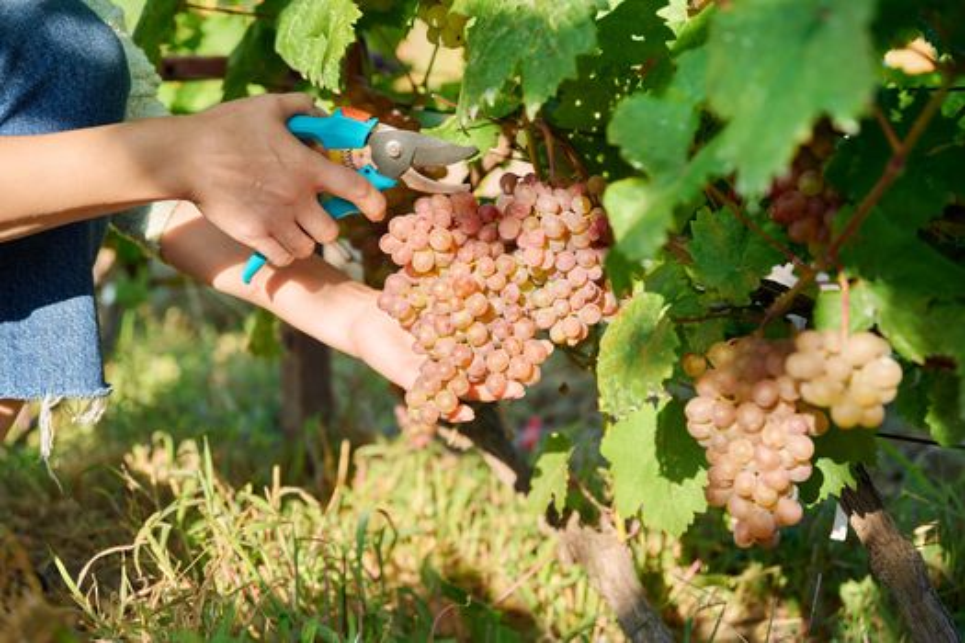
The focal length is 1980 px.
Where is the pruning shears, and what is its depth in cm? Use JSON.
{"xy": [372, 158], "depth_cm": 157.9}
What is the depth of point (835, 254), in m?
1.31
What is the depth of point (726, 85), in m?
1.14
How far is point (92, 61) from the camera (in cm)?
172.3
